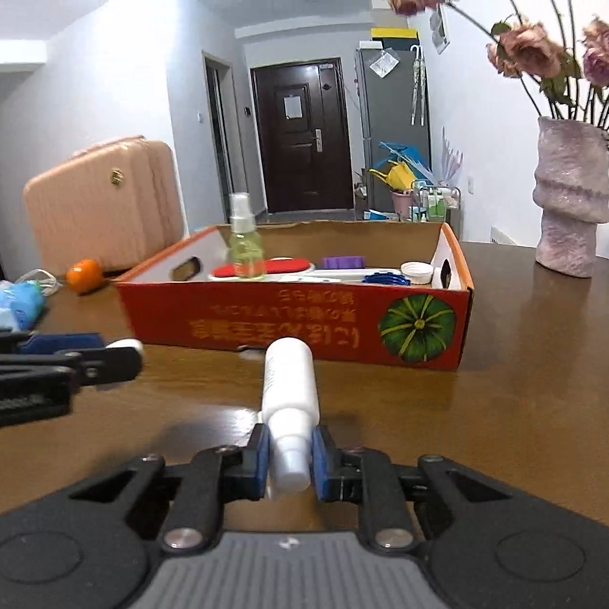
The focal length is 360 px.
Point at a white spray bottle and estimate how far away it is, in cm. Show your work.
Pixel: (290, 386)
Endpoints: (259, 420), (319, 414)
Apparent span = √((319 − 259)² + (420 − 414)²) = 60 px
Actual span ≈ 2.7 cm
Distance from the camera = focal length × actual span ÷ apparent span = 360 × 2.7 ÷ 60 = 16.2 cm
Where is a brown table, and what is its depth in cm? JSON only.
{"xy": [531, 386], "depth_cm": 24.1}
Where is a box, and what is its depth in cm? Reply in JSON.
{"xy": [290, 328], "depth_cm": 29.4}
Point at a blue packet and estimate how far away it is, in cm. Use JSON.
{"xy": [12, 304], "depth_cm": 41.5}
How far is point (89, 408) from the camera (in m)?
0.278
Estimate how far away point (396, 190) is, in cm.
248.9
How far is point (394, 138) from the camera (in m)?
2.492
